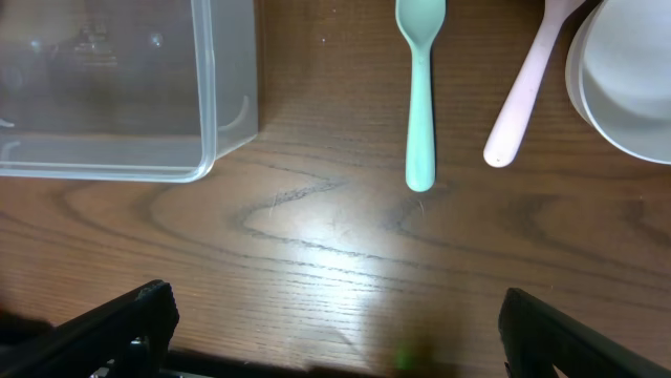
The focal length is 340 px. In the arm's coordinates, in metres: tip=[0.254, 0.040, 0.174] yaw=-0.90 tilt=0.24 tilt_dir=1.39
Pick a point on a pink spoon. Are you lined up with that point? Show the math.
Pink spoon: at (506, 135)
Going straight down, the gripper lands at: (370, 174)
Offset right in the picture ≈ 0.096 m
Offset up in the picture ≈ 0.034 m
Picture right, in the arm's axes = (cos(yaw), sin(yaw)) = (cos(-0.90), sin(-0.90)) = (0.622, -0.783)
Picture up, in the arm's axes = (-sin(yaw), cos(yaw)) = (0.783, 0.622)
Move = offset right × picture right + offset up × picture up = 0.096 × (0.622, -0.783) + 0.034 × (0.783, 0.622) = (0.086, -0.054) m
Goal = tip + move = (0.254, 0.040) + (0.086, -0.054) = (0.340, -0.014) m
Distance to move = √(0.086² + (-0.054)²) = 0.102 m
Lined up (within 0.02 m)? 0.102 ≥ 0.02, so no
